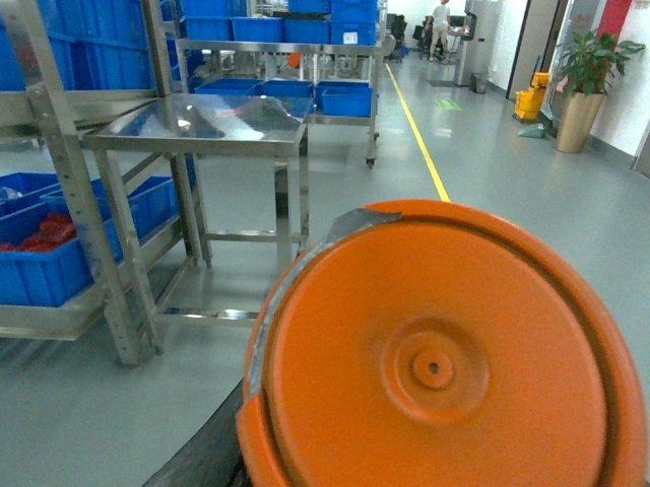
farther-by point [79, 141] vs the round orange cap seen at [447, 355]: 94.9 centimeters
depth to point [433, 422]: 7.6 centimeters
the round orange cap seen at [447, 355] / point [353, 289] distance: 2.2 centimeters
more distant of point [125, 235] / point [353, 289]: Point [125, 235]
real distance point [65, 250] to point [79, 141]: 29.1 centimeters
